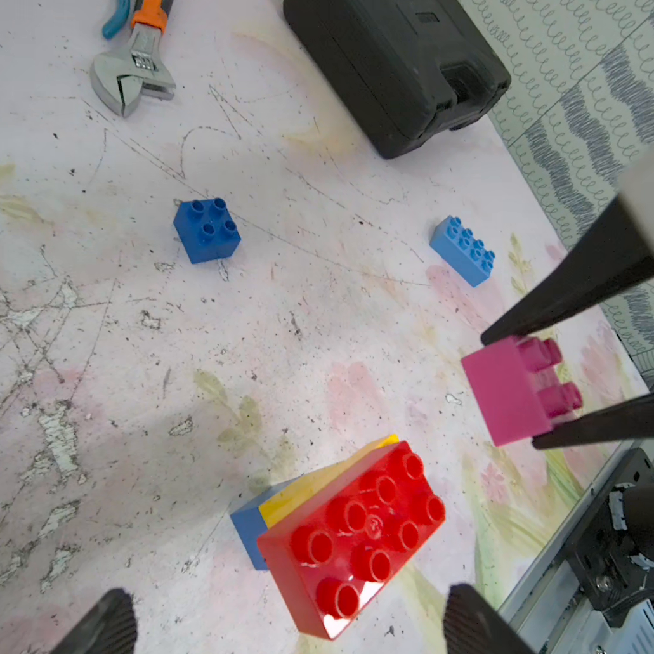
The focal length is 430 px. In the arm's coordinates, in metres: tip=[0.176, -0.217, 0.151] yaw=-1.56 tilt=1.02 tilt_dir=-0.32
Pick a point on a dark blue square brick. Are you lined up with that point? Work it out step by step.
Dark blue square brick: at (207, 231)
Spot straight below the gripper: (154, 604)
Gap right in the image: about -0.001 m
Gap up in the image: about 0.199 m
Image right, in the arm's axes = (cos(yaw), sin(yaw)) = (cos(-1.56), sin(-1.56)) = (0.011, -1.000)
Image up, in the arm's axes = (-sin(yaw), cos(yaw)) = (1.000, 0.011)
Move = gap right * image right + gap up * image up = -0.001 * (0.011, -1.000) + 0.199 * (1.000, 0.011) = (0.199, 0.003) m
New position = tip + move = (0.176, -0.217) + (0.199, 0.003) = (0.375, -0.214) m
Distance to move = sqrt(0.199^2 + 0.003^2) = 0.199 m
Lined up (within 0.02 m)? 0.199 >= 0.02, so no
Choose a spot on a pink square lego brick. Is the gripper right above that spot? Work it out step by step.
Pink square lego brick: at (521, 394)
Spot straight below the gripper: (154, 604)
Gap right in the image: about 0.078 m
Gap up in the image: about 0.059 m
Image right, in the arm's axes = (cos(yaw), sin(yaw)) = (cos(-1.56), sin(-1.56)) = (0.011, -1.000)
Image up, in the arm's axes = (-sin(yaw), cos(yaw)) = (1.000, 0.011)
Move = gap right * image right + gap up * image up = 0.078 * (0.011, -1.000) + 0.059 * (1.000, 0.011) = (0.060, -0.077) m
New position = tip + move = (0.176, -0.217) + (0.060, -0.077) = (0.236, -0.294) m
Distance to move = sqrt(0.060^2 + (-0.077)^2) = 0.098 m
Lined up (within 0.02 m)? 0.098 >= 0.02, so no
